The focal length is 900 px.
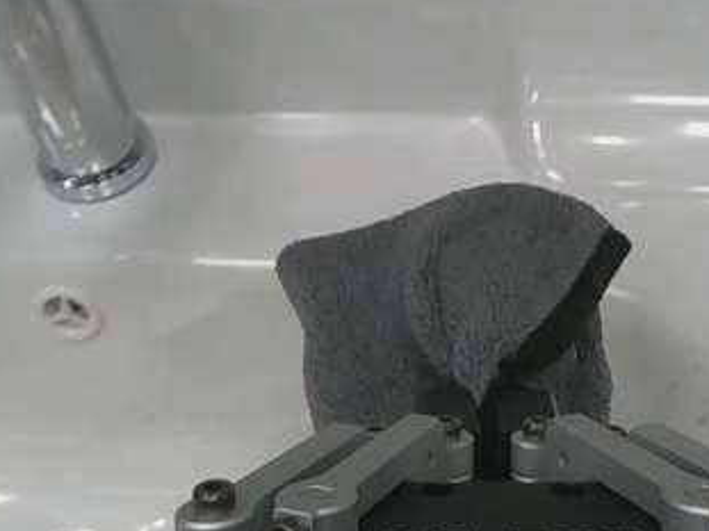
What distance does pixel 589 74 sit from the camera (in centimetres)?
36.8

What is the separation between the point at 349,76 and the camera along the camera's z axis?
0.393 metres

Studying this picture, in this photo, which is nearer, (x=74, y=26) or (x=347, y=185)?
(x=74, y=26)

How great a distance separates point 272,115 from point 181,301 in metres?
0.099

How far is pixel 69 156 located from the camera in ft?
1.230

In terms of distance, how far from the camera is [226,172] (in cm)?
39.6

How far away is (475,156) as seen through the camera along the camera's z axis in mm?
385

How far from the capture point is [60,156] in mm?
375

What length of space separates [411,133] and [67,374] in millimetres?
182

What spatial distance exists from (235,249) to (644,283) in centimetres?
16.2

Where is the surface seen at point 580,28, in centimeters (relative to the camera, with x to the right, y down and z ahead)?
(9.5, -10.0, 36.2)

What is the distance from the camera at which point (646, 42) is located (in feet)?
1.177

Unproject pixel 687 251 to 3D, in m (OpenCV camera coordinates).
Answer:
(0.130, -0.005, 0.336)

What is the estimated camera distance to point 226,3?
0.383m

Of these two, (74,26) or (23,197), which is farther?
(23,197)

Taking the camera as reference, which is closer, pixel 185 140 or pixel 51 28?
pixel 51 28

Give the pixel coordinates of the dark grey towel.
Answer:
(447,308)

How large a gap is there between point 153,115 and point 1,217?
0.265ft
